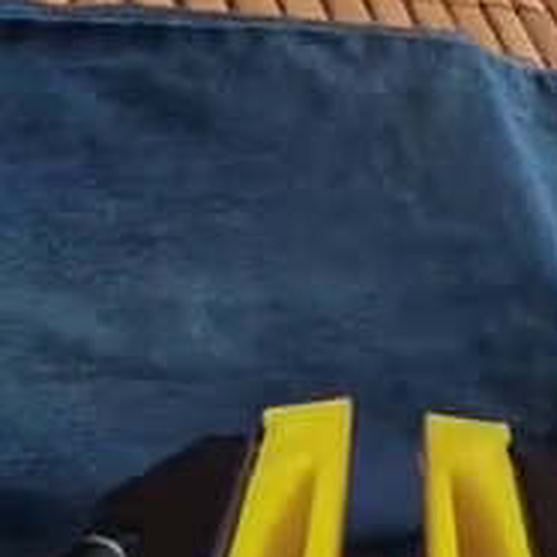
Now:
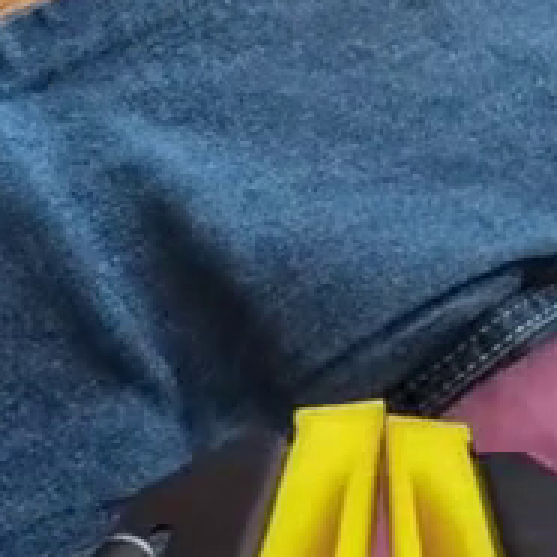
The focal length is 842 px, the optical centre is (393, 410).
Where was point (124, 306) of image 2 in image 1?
out of view
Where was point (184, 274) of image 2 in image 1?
out of view
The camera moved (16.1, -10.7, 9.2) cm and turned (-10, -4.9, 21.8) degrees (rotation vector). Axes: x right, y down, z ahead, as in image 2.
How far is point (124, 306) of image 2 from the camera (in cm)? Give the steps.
Same point in image 1: out of view, so can't triangulate
Depth by eye: about 24.7 cm
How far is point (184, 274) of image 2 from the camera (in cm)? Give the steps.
Same point in image 1: out of view, so can't triangulate
Depth by eye: about 25.4 cm
